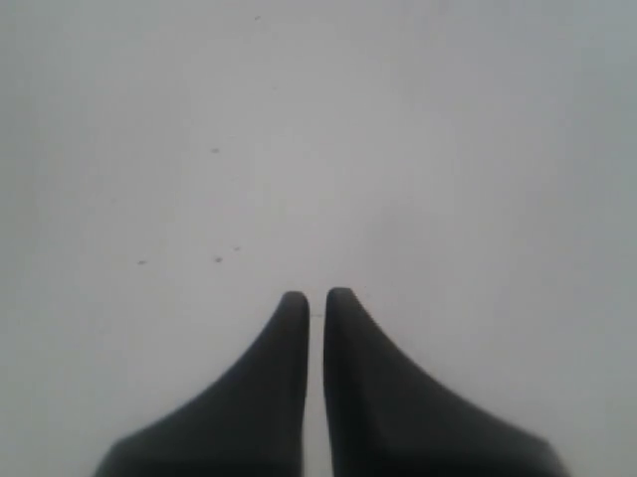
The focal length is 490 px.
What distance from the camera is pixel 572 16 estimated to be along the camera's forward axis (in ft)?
0.88

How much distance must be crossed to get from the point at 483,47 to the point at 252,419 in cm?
25.0

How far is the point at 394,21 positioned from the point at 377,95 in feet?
0.14

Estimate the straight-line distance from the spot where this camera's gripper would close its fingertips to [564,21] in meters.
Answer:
0.24

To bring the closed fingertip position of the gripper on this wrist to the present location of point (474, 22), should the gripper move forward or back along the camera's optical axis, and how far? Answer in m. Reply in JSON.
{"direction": "forward", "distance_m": 0.144}

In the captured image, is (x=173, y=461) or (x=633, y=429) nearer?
(x=173, y=461)

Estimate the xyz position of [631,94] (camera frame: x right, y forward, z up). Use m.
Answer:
(0.168, 0.264, 0.065)

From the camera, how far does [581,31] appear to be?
268 mm

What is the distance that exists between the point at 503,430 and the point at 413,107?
212 millimetres

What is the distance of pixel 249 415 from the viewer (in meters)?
0.06

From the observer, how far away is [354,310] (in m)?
0.10

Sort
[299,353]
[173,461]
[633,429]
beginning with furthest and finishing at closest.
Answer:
[633,429], [299,353], [173,461]

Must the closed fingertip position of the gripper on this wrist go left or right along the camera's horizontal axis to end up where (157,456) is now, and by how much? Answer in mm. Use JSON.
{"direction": "left", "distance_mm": 18}

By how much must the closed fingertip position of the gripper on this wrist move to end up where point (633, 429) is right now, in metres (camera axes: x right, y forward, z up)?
(0.154, 0.123, -0.073)

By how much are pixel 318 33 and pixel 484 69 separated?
8.9 centimetres

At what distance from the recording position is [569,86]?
26.2 centimetres

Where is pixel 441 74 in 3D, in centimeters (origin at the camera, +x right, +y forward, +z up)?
(6.5, 25.7, 7.5)

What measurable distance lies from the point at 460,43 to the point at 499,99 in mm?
36

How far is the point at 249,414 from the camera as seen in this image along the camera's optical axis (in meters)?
0.06

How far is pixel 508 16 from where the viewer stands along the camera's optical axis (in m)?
0.27

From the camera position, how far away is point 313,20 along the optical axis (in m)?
0.26

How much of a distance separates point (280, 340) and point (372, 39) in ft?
0.68

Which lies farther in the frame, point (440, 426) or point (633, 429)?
point (633, 429)

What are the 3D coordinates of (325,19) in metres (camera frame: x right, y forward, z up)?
(0.005, 0.256, 0.103)

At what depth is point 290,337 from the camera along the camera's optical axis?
3.55 inches

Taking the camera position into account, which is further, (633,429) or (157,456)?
(633,429)

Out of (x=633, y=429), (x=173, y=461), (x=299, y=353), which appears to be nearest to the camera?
(x=173, y=461)
